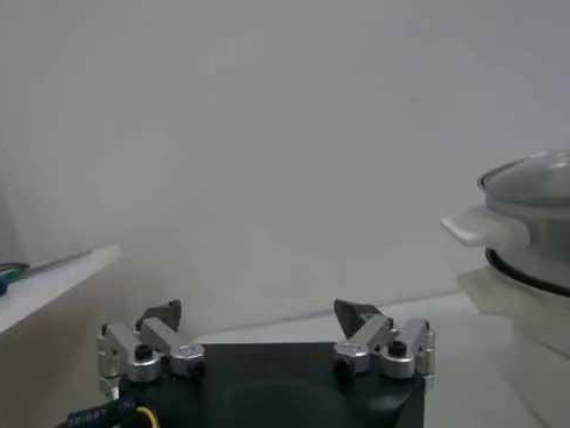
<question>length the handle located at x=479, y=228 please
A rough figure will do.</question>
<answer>0.08 m</answer>
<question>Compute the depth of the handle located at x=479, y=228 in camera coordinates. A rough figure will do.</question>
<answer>0.31 m</answer>
